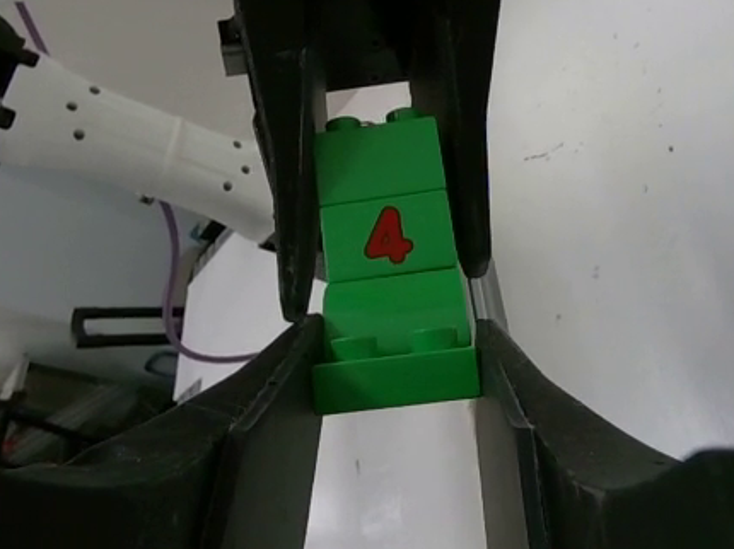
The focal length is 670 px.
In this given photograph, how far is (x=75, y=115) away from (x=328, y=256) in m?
0.355

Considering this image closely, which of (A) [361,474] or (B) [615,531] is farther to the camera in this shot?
(A) [361,474]

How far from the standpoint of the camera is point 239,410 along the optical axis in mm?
93

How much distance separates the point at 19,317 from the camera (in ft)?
9.098

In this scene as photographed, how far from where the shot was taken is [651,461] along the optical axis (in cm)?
7.0

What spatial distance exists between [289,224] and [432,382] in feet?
0.202

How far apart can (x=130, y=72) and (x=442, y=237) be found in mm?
706

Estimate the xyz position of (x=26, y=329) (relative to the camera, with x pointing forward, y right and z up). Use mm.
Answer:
(2814, -1362, -220)

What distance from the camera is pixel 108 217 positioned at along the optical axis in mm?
2832

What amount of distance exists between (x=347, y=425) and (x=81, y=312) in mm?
1167

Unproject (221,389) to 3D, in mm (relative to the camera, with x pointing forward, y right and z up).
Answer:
(102, -21, -17)

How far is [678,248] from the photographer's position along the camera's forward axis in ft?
1.272

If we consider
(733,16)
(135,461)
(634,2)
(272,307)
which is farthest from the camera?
(272,307)

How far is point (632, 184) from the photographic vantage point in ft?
1.418

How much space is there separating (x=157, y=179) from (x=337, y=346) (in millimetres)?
379

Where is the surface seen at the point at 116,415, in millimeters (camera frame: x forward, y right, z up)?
(2925, -1042, -588)

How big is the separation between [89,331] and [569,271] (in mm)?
1381

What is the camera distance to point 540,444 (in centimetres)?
7.7

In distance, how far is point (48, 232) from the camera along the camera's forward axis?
2.748 metres

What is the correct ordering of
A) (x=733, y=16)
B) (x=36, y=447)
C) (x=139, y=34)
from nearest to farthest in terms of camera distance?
(x=733, y=16) < (x=139, y=34) < (x=36, y=447)

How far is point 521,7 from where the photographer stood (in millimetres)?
602

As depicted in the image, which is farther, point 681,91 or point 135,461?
point 681,91

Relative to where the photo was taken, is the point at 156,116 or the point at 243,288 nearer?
the point at 156,116
